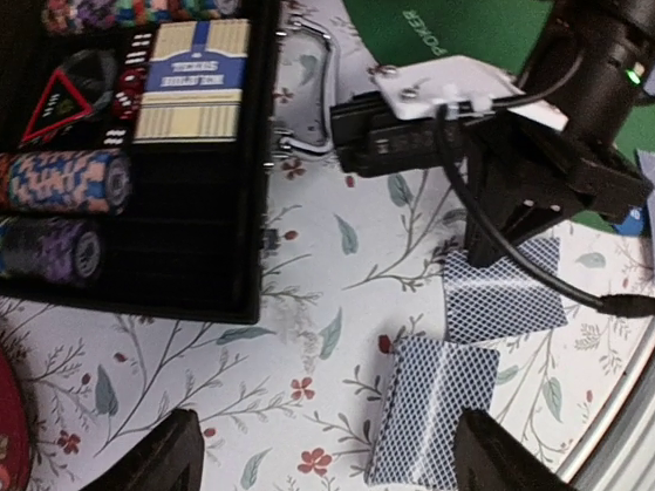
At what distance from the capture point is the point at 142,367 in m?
0.218

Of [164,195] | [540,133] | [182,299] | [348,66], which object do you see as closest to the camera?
[540,133]

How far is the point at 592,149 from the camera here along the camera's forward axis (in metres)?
0.143

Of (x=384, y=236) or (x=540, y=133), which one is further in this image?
(x=384, y=236)

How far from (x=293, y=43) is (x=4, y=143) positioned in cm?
22.0

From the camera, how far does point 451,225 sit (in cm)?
24.2

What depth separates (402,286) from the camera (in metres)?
0.233

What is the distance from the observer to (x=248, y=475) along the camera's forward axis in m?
0.208

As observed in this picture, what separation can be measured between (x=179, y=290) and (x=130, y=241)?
0.152ft

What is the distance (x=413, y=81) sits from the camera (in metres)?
0.144

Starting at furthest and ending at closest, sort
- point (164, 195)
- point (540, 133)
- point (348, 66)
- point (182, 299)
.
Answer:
point (348, 66) → point (164, 195) → point (182, 299) → point (540, 133)

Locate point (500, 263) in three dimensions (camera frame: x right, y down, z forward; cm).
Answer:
(11.0, 1.2, 23.7)

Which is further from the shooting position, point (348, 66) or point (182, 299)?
point (348, 66)

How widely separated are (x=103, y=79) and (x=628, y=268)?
40.9 centimetres

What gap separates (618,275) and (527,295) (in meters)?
0.086

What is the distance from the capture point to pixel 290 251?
0.235 m

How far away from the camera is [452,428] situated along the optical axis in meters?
0.203

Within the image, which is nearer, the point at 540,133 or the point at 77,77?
the point at 540,133

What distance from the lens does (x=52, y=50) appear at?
0.764 feet

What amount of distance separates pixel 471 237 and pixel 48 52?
13.04 inches

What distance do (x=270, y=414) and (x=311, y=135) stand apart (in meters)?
0.173

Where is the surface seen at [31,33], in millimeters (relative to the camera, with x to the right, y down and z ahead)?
(-228, -160, 217)

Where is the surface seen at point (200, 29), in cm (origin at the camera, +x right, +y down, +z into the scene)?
(-8.4, -14.2, 22.8)
